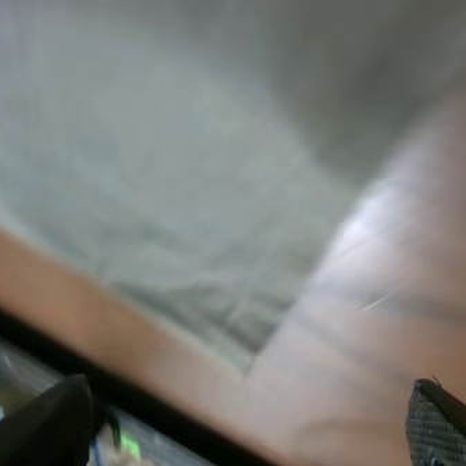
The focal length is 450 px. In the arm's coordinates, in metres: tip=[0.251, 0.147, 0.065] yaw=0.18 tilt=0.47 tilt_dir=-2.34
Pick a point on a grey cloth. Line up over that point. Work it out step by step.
Grey cloth: at (163, 132)
Going straight down, the gripper lands at: (343, 210)
Offset right in the image ≈ -0.069 m
Offset up in the image ≈ 0.015 m
Image right, in the arm's axes = (cos(yaw), sin(yaw)) = (cos(0.18), sin(0.18)) = (0.984, 0.179)
Image up, in the arm's axes = (-sin(yaw), cos(yaw)) = (-0.179, 0.984)
Move = offset right × image right + offset up × image up = -0.069 × (0.984, 0.179) + 0.015 × (-0.179, 0.984) = (-0.071, 0.002) m
Goal = tip + move = (0.251, 0.147) + (-0.071, 0.002) = (0.180, 0.149) m
Distance to move = √((-0.071)² + 0.002²) = 0.071 m
Lined up to begin with (within 0.02 m)? 0.071 ≥ 0.02, so no
